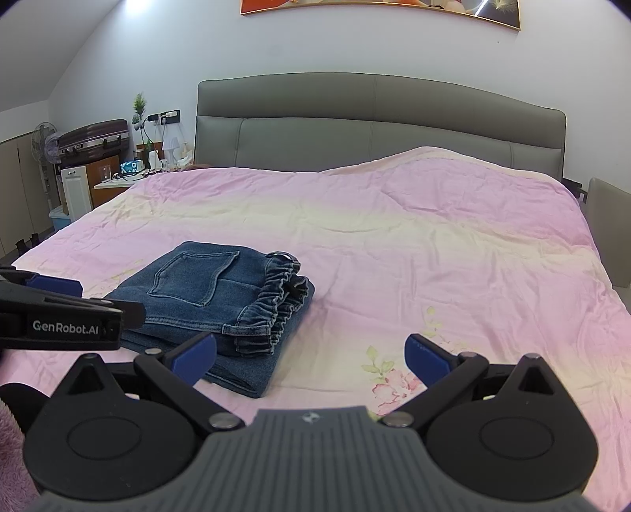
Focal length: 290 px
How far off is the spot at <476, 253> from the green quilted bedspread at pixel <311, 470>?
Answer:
not visible
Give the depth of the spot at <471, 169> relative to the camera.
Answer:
34.5 inches
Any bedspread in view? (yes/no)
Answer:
yes
